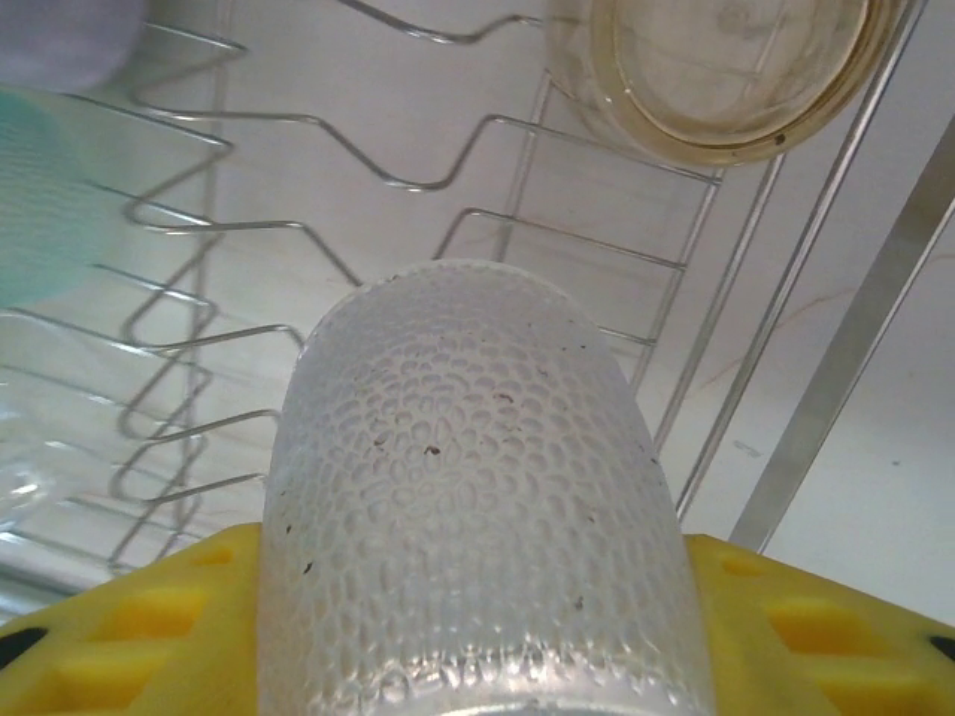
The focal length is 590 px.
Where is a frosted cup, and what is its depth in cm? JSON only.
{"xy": [472, 545], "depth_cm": 6.3}
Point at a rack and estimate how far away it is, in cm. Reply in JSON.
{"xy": [167, 513], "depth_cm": 30.1}
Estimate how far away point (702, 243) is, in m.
0.22
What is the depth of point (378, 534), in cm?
6.5
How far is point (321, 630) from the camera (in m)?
0.06
